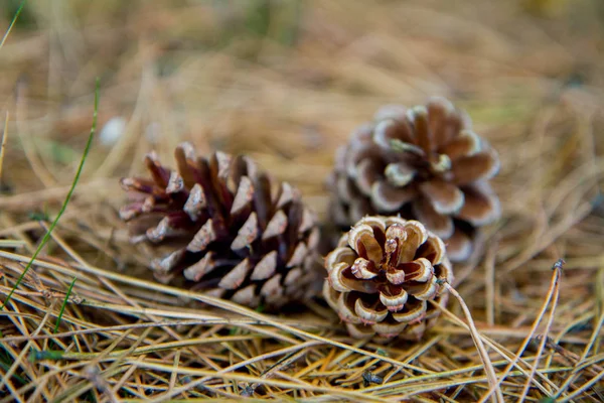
Input: Any idea how wide the elongated pine cone seen at (224, 228) is? A rough figure will do.
Output: From the image, the width of the elongated pine cone seen at (224, 228) is estimated at 36 millimeters.
Input: Please give distance of the elongated pine cone seen at (224, 228) from the blade of grass seen at (63, 305). A rough figure will do.
Output: Going straight from the elongated pine cone seen at (224, 228) to the blade of grass seen at (63, 305) covers 43 millimeters.
Input: What does the elongated pine cone seen at (224, 228) measure lengthwise? A rough figure will do.
Output: The maximum extent of the elongated pine cone seen at (224, 228) is roughly 57 millimeters.
